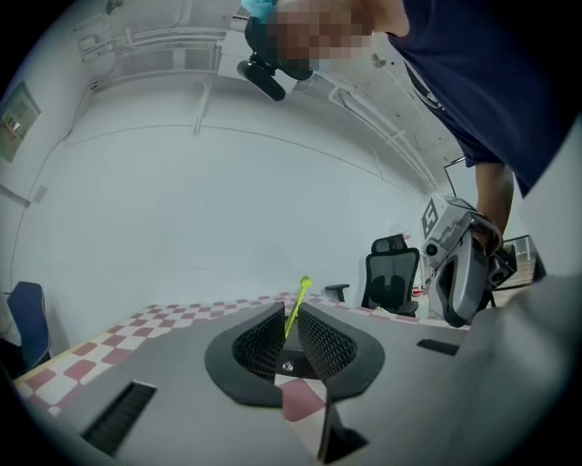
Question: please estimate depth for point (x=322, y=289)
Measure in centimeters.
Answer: approx. 106 cm

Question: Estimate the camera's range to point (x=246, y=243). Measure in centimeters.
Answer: approx. 89 cm

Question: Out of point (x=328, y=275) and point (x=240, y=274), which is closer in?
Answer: point (x=240, y=274)

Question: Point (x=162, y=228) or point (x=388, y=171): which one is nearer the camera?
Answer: point (x=162, y=228)

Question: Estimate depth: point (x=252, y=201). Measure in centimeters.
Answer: approx. 96 cm

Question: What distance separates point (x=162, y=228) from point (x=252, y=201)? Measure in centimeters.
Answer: approx. 63 cm

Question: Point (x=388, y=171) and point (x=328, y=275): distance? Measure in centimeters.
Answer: approx. 245 cm

